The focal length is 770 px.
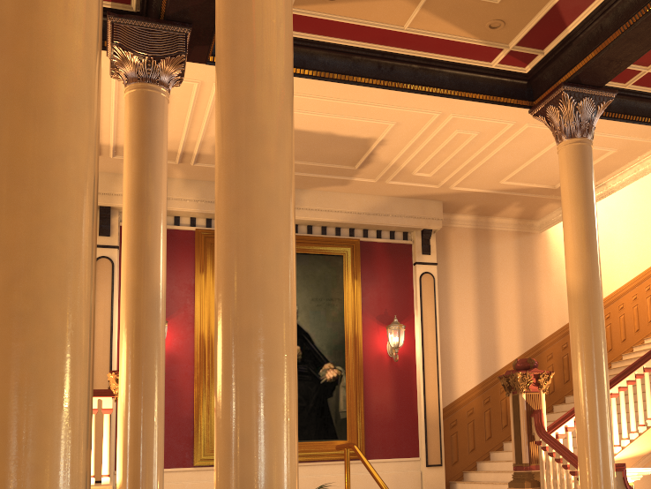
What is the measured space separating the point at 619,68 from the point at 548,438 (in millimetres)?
3840

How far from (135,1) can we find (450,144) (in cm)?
468

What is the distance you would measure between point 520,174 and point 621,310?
4033 millimetres

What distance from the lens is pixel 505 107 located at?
9.30 metres

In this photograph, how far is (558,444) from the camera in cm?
777

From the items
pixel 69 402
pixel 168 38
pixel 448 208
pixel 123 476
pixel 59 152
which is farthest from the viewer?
pixel 448 208

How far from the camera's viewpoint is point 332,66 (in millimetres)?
7799

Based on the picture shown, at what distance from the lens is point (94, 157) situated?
251 centimetres

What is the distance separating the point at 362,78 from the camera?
7874 millimetres

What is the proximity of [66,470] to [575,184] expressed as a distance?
6.63 metres

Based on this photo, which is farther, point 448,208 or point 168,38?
point 448,208

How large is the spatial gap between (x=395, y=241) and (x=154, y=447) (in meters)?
7.11

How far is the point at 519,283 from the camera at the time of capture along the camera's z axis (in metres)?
13.2

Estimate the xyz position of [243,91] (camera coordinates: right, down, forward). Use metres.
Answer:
(-0.36, -0.65, 3.48)

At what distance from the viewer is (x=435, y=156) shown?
10720mm

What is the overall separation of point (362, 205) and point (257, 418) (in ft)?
29.9

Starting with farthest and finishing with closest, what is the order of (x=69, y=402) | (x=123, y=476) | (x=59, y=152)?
(x=123, y=476) → (x=59, y=152) → (x=69, y=402)

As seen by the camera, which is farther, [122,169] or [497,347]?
[497,347]

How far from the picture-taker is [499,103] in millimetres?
8294

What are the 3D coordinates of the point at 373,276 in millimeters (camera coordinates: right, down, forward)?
(780, 514, 12222)

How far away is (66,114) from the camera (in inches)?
94.0

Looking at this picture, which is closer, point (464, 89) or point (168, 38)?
point (168, 38)

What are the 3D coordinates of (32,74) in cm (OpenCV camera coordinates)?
(-83, -47, 236)
